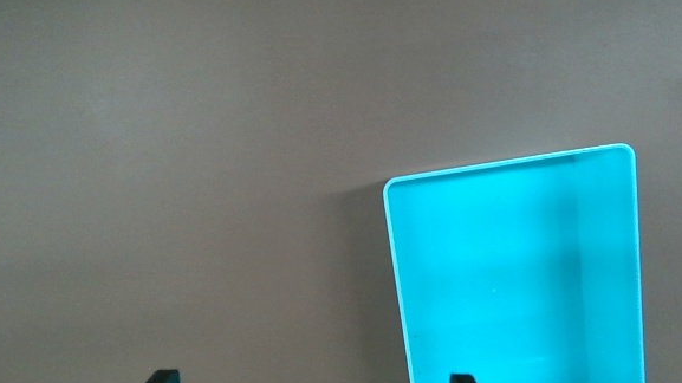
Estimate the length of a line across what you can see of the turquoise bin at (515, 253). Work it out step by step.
Actual size ≈ 25.6 cm
Edges: (403, 325), (640, 292)
Size in the image = sqrt((640 - 403)^2 + (325 - 292)^2) = 239 px
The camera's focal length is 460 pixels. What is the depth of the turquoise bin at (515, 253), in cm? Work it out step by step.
Depth = focal length * actual size / size in the image = 460 * 25.6 / 239 = 49.3 cm
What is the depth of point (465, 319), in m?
0.562
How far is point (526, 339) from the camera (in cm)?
56.5
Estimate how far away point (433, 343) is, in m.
0.567
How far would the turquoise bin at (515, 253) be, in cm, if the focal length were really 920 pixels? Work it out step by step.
Depth = focal length * actual size / size in the image = 920 * 25.6 / 239 = 98.5 cm
